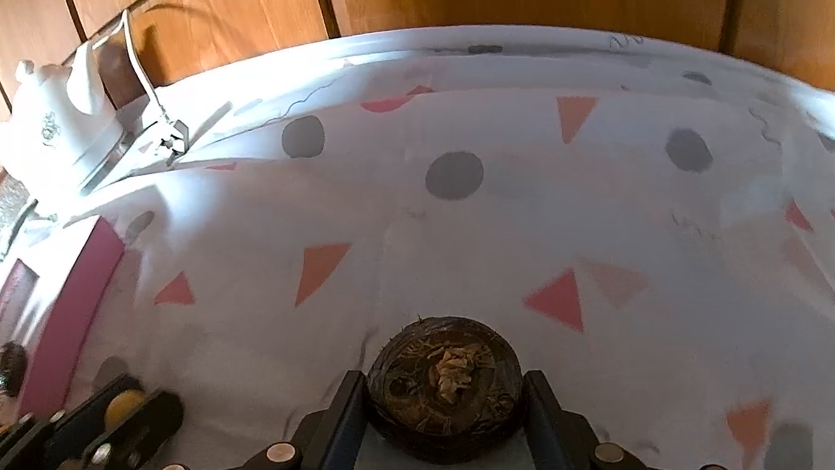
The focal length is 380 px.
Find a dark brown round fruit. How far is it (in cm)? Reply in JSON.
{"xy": [446, 386], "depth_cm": 10.3}
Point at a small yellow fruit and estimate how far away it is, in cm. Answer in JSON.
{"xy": [127, 402], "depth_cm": 11.0}
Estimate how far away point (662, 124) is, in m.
0.184
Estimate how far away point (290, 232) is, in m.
0.180
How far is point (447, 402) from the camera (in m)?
0.101
